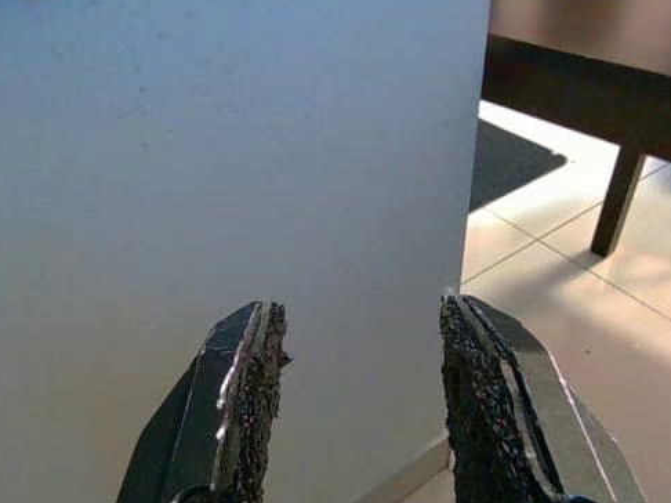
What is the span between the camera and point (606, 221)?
3.942ft

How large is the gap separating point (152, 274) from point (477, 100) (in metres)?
0.337

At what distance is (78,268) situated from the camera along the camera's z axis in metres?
0.367

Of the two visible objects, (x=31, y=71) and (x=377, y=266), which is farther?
(x=377, y=266)

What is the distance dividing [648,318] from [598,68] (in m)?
0.794

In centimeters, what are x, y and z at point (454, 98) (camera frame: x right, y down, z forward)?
(10.8, -13.8, 51.5)

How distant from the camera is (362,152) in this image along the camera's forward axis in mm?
478

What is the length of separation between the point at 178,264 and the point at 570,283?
0.983 meters

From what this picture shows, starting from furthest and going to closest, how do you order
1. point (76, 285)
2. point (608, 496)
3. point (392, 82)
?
point (392, 82) > point (76, 285) > point (608, 496)

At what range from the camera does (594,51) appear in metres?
0.467

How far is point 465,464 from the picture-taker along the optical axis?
0.089 metres

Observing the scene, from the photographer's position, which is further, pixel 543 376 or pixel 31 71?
pixel 31 71

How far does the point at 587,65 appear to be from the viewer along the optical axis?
46.6 centimetres

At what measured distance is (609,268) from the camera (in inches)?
47.64

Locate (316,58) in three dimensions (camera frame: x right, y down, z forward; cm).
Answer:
(-1.4, -14.0, 40.9)

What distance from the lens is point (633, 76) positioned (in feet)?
1.460

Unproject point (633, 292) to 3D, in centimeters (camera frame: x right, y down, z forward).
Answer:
(59.2, 8.1, 115.6)

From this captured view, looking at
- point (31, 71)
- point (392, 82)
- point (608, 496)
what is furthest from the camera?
point (392, 82)

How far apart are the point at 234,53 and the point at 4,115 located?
146 mm

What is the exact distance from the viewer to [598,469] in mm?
68

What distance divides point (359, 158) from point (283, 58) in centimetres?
11.7

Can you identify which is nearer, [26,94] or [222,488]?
[222,488]

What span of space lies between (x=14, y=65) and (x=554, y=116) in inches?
16.74
